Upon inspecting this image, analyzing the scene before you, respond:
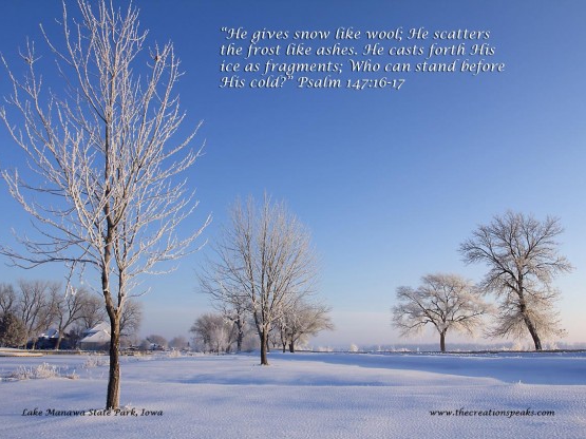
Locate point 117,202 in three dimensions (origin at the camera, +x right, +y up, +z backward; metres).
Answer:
(-2.57, 0.25, -5.79)

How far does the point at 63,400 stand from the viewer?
659 cm

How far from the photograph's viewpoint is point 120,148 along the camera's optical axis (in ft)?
19.7

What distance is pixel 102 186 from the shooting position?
5968 millimetres

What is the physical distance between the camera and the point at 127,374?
40.9ft

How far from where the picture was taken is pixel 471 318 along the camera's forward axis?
42.6 metres

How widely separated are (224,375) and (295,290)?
19.9 ft

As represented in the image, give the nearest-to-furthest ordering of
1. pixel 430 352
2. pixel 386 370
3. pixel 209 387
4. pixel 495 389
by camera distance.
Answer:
1. pixel 495 389
2. pixel 209 387
3. pixel 386 370
4. pixel 430 352

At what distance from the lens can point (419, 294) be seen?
44.7 meters

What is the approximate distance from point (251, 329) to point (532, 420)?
2153 inches

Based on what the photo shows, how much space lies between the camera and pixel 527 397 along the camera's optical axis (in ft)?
18.4

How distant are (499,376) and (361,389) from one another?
8.59m

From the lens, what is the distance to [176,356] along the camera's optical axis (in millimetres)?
24587

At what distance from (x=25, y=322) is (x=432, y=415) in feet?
258

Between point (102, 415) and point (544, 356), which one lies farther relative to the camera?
point (544, 356)

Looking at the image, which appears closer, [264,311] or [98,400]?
[98,400]

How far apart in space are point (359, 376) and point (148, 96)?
949cm

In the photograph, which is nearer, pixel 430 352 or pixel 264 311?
pixel 264 311

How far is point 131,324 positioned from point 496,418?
8027cm

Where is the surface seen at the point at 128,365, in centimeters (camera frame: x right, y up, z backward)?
(-685, -608, -1640)

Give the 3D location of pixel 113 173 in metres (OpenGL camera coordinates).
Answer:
(-2.69, 0.69, -5.92)

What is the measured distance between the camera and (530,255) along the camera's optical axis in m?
28.8

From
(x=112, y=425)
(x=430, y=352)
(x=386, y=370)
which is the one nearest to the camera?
(x=112, y=425)
